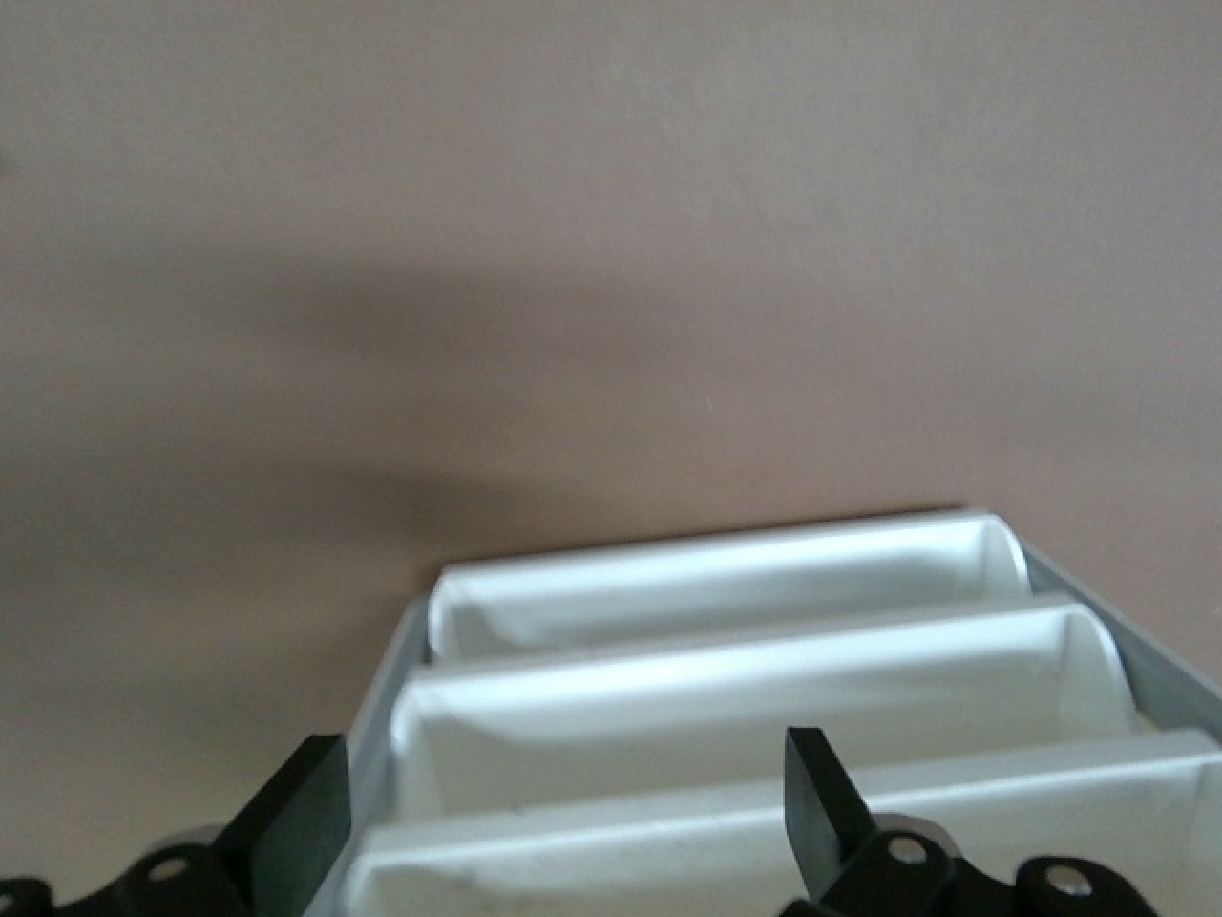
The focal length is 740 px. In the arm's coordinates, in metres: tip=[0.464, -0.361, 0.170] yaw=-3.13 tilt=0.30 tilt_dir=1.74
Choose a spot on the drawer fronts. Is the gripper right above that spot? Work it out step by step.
Drawer fronts: at (745, 690)
Going straight down, the gripper lands at: (573, 457)
Error right in the image ≈ 0.062 m
Error up in the image ≈ -0.062 m
Image right, in the arm's axes = (cos(yaw), sin(yaw)) = (cos(-3.13), sin(-3.13)) = (-1.000, -0.012)
Image up, in the arm's axes = (-sin(yaw), cos(yaw)) = (0.012, -1.000)
Move = error right × image right + error up × image up = 0.062 × (-1.000, -0.012) + (-0.062) × (0.012, -1.000) = (-0.063, 0.061) m
Goal = tip + move = (0.464, -0.361) + (-0.063, 0.061) = (0.401, -0.300) m
Distance to move = √((-0.063)² + 0.061²) = 0.088 m
Lined up (within 0.02 m)? 0.088 ≥ 0.02, so no
